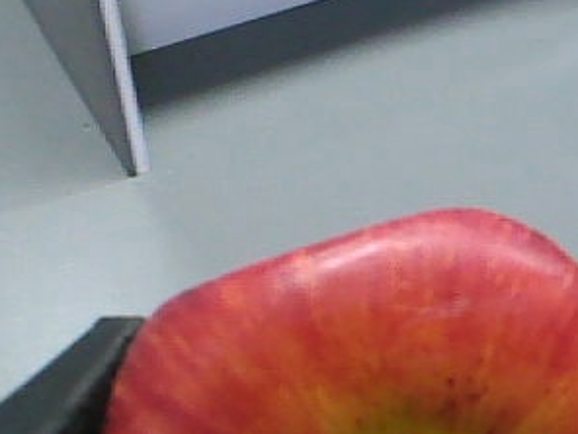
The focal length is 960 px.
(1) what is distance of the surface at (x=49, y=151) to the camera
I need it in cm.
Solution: 167.4 centimetres.
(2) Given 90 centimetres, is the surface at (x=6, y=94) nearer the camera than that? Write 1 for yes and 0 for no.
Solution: 0
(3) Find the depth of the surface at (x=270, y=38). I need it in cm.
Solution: 188.9 centimetres.
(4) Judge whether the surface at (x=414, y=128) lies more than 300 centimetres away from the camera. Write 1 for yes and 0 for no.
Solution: 0
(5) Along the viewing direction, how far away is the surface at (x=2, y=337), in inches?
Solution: 55.8 inches.
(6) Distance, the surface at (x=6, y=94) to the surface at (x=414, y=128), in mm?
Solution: 729 millimetres.
